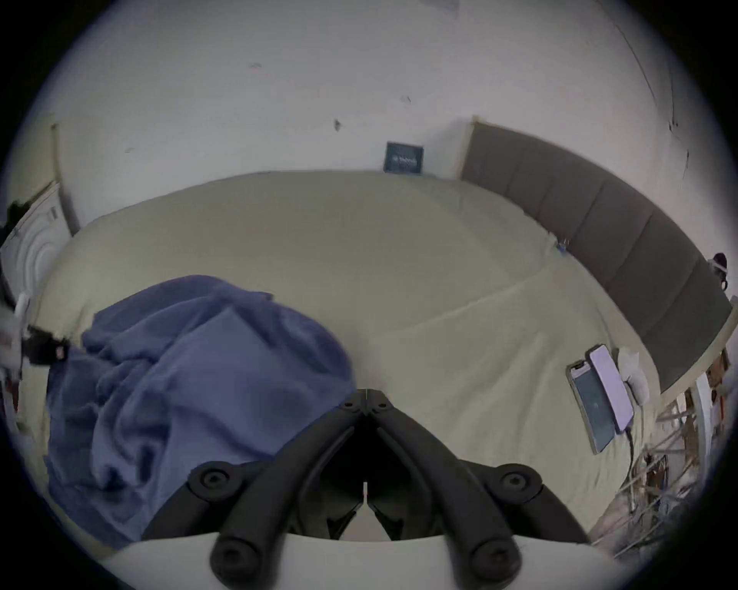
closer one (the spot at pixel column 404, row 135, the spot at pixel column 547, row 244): the spot at pixel column 547, row 244
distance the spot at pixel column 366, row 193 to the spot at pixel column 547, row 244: 45.7 cm
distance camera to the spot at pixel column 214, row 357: 15.6 cm
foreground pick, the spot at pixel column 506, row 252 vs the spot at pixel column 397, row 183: the spot at pixel column 506, row 252
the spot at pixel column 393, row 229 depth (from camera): 37.1 cm
